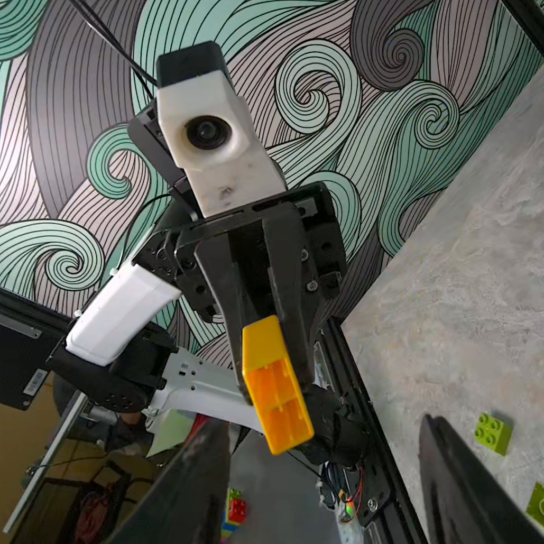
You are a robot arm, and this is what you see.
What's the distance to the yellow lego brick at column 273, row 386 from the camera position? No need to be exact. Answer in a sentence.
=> Looking through the camera, the yellow lego brick at column 273, row 386 is about 5 inches away.
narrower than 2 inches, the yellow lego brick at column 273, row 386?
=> yep
